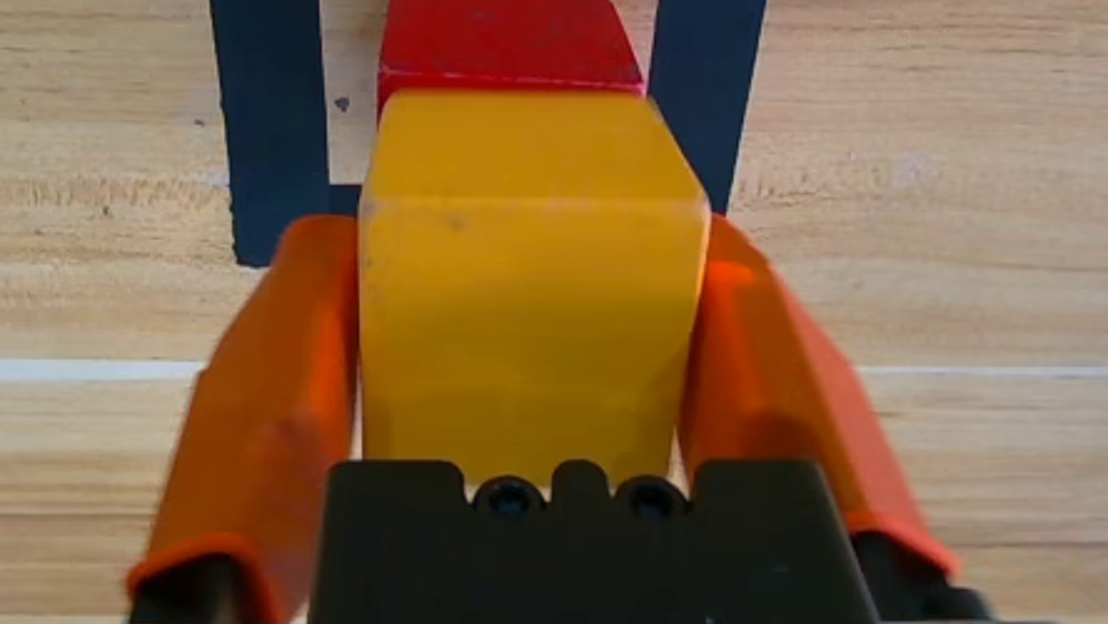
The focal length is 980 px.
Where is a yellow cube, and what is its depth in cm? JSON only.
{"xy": [532, 223], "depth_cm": 11.0}
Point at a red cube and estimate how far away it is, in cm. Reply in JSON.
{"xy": [455, 36], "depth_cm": 15.1}
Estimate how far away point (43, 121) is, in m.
0.190
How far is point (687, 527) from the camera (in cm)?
7.7
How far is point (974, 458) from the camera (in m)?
0.240
